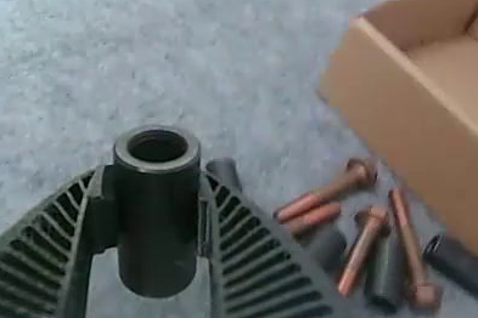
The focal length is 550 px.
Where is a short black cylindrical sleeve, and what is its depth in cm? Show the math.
Pixel: (157, 222)
Endpoints: (153, 126), (153, 297)
Size in pixels = 297 − 126 = 171 px
True size ≈ 4.2 cm
Distance = focal length × true size ÷ size in pixels = 550 × 4.2 ÷ 171 = 13.5 cm
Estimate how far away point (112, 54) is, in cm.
38.1
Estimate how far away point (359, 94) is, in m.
0.362
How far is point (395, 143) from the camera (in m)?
0.348
